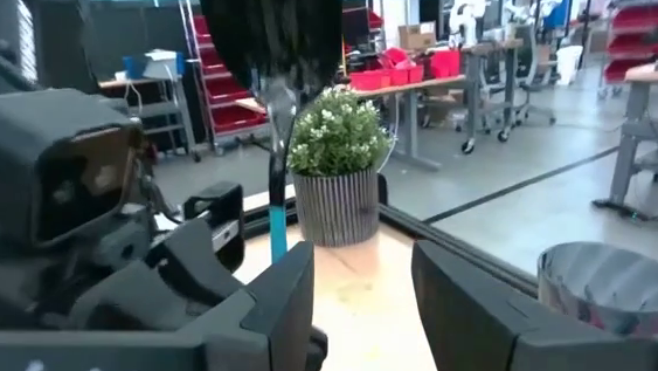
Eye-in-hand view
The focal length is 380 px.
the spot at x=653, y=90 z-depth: 2.47 m.
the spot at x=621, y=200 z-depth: 2.55 m.
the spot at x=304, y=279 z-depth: 0.08 m.
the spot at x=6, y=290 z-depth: 0.13 m.
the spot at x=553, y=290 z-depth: 0.27 m.
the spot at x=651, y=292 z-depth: 0.28 m.
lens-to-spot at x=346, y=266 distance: 0.52 m.
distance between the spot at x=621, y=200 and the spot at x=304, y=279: 3.16 m.
